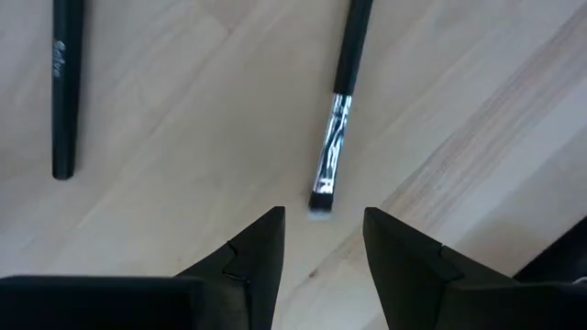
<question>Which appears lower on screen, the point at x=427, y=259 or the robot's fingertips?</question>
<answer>the point at x=427, y=259</answer>
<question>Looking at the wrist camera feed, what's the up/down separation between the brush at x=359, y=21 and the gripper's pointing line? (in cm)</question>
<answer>up by 7</answer>
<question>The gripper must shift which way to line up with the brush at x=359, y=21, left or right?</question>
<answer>right</answer>
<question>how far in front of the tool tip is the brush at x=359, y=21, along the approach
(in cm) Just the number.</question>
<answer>2</answer>
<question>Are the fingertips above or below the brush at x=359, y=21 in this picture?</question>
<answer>below</answer>
